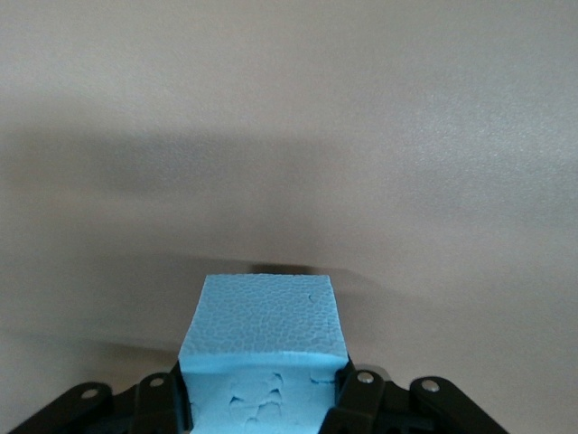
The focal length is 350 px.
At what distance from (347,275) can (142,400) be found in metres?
0.115

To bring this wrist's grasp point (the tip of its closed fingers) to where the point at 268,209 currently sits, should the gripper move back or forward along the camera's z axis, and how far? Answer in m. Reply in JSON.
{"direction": "forward", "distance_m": 0.023}

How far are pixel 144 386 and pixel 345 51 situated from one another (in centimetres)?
16.3

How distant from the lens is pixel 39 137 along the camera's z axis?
19.9 cm

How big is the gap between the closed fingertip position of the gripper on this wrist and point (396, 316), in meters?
0.072

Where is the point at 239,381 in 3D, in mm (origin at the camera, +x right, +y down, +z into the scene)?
(-18, 57, 121)

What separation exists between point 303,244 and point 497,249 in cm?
9.7

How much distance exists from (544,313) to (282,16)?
19.8cm

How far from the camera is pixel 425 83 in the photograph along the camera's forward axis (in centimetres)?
16.6

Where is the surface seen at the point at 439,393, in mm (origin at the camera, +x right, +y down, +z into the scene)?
(43, 51, 102)

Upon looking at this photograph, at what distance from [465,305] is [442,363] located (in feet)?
0.116

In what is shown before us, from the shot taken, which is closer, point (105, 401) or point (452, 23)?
point (105, 401)

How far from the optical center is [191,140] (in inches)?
7.34

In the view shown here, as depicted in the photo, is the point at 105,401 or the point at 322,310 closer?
the point at 105,401

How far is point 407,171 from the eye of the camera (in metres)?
0.174

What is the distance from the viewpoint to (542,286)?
0.174 metres

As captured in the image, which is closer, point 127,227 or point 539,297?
point 539,297

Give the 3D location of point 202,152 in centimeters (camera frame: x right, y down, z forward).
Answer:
(-4.7, -3.5, 18.7)

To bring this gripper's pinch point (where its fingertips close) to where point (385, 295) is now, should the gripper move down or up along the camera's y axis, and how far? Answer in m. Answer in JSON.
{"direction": "up", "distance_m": 0.019}

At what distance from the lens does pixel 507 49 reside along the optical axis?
15.8cm

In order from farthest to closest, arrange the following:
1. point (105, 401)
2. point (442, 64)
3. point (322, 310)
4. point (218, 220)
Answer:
point (218, 220)
point (442, 64)
point (322, 310)
point (105, 401)

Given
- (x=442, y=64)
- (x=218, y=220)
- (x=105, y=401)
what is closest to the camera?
(x=105, y=401)

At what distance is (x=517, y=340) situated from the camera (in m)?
0.180

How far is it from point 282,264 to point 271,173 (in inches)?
1.96

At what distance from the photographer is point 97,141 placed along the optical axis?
19.4cm

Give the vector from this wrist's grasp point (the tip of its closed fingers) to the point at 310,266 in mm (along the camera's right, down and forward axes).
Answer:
(21, -34, 26)

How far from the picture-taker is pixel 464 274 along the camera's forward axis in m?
0.178
